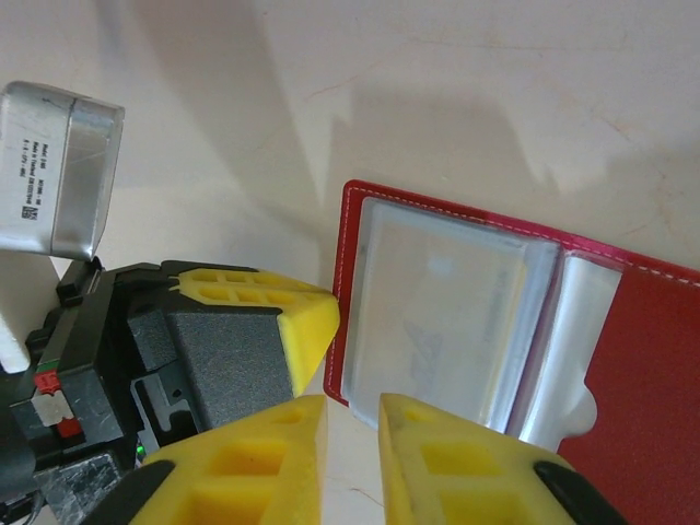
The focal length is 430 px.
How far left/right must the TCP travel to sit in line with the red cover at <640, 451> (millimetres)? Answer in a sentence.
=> Centering the tool tip on the red cover at <640, 451> calls for a sideways translation of 81 mm right.
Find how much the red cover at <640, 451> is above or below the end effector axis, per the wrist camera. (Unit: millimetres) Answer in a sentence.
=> According to the wrist camera, the red cover at <640, 451> sits relative to the claw's center line at 29 mm down.
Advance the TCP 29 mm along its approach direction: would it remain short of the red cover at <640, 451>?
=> no
